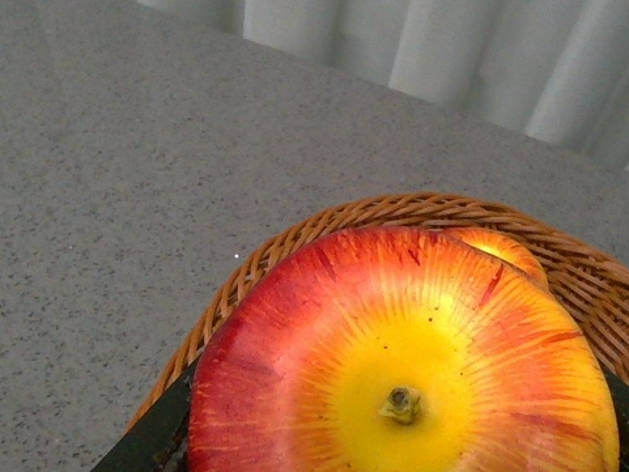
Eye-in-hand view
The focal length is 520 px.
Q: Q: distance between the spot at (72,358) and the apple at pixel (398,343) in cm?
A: 24.6 centimeters
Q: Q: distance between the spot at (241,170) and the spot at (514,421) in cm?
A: 35.3 centimeters
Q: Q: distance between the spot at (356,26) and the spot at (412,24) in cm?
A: 8.5 centimeters
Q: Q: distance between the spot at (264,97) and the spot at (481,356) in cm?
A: 44.5 centimeters
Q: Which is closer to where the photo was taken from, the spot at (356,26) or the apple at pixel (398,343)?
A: The apple at pixel (398,343)
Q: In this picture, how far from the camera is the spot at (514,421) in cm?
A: 6.4 centimeters
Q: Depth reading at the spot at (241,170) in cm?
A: 40.0 centimeters
